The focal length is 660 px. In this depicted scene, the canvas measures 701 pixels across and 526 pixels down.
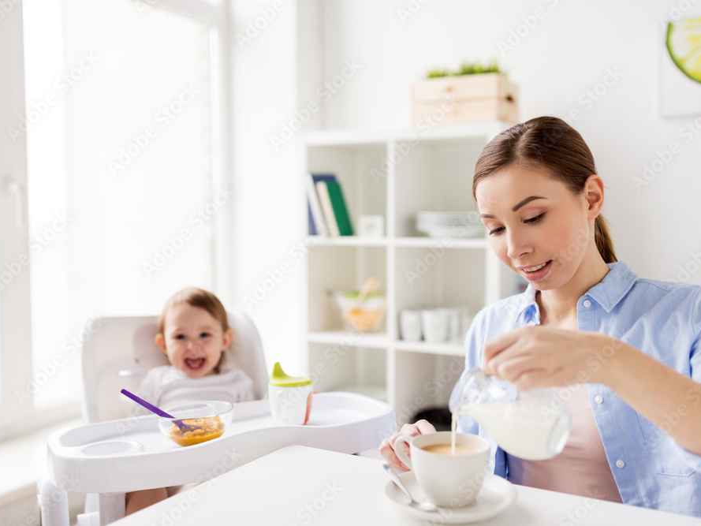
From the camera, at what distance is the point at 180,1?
8.91 ft

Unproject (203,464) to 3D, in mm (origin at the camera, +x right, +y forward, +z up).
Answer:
(-284, 1274, -390)

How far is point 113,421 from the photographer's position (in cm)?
143

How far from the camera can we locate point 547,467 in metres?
1.20

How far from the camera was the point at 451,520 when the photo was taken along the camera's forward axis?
2.80ft

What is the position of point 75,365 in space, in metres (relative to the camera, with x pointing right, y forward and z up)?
(-1.00, 2.40, -0.37)

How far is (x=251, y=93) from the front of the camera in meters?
2.94

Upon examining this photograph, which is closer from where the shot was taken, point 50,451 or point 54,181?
point 50,451

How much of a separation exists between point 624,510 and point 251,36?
8.39ft

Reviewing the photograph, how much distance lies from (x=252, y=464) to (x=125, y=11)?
2097 millimetres

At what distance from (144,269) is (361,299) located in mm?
889

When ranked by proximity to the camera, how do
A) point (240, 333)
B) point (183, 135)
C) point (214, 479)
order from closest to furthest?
point (214, 479) < point (240, 333) < point (183, 135)

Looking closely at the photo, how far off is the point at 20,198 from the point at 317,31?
4.80ft

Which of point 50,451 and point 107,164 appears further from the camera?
point 107,164

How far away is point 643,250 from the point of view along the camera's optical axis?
233 cm

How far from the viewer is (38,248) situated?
2.24m

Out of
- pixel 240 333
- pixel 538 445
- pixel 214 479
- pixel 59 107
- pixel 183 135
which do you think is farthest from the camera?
pixel 183 135

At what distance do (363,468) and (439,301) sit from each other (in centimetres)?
172

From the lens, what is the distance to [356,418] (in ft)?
5.21

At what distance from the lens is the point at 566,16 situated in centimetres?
241

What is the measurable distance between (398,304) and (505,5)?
122 centimetres

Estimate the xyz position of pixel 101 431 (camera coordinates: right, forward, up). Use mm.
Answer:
(-532, 1413, -360)
